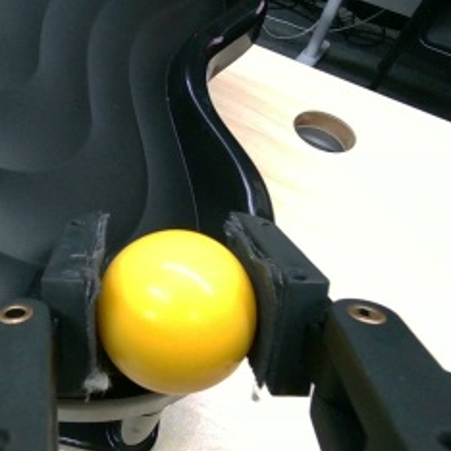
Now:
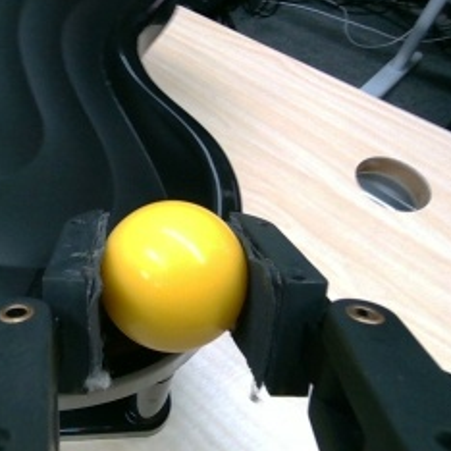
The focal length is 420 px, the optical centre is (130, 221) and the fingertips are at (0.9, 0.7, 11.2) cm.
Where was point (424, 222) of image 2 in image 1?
[354, 161]
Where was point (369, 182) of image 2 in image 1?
[304, 133]
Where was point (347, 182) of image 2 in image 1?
[287, 133]
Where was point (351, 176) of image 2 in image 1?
[290, 128]
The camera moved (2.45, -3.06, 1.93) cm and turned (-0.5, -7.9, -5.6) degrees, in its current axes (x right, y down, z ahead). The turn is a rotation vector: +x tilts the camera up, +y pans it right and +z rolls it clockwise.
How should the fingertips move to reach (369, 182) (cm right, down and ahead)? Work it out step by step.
In image 1: (304, 133)
Lens distortion: small
With the camera's turn undone = (304, 133) rotated by (0.5, 7.9, 5.6) degrees = (386, 144)
Shift in y = 144 - 182 = -38 px
Pixels from centre = 144 - 221 = -77 px
Depth = (focal length * move down - pixels from centre * move ahead) / shift = (420 * (-3.06) - (-77) * 1.93) / (-38) = (-1285.2 - (-148.61)) / (-38) = -1136.59 / (-38) = 29.9 cm
Right of the camera = (x - centre x) * depth / focal length = (369 - 130) * 29.9 / 420 = 17.0 cm
Down from the camera = (y - centre y) * depth / focal length = (182 - 221) * 29.9 / 420 = -2.8 cm
Offset = (right, down, depth) - fingertips = (17.0, -2.8, 29.9) - (0.9, 0.7, 11.2) = (16.1, -3.5, 18.7) cm
Between the fingers? no
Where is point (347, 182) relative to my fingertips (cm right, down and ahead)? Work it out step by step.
In image 1: (287, 133)
Lens distortion: small
With the camera's turn undone = (287, 133) rotated by (0.5, 7.9, 5.6) degrees = (366, 143)
Shift in y = 143 - 182 = -39 px
Pixels from centre = 143 - 221 = -78 px
Depth = (focal length * move down - pixels from centre * move ahead) / shift = (420 * (-3.06) - (-78) * 1.93) / (-39) = (-1285.2 - (-150.54)) / (-39) = -1134.66 / (-39) = 29.1 cm
Right of the camera = (x - centre x) * depth / focal length = (347 - 130) * 29.1 / 420 = 15.0 cm
Down from the camera = (y - centre y) * depth / focal length = (182 - 221) * 29.1 / 420 = -2.7 cm
Offset = (right, down, depth) - fingertips = (15.0, -2.7, 29.1) - (0.9, 0.7, 11.2) = (14.1, -3.4, 17.9) cm
Between the fingers? no
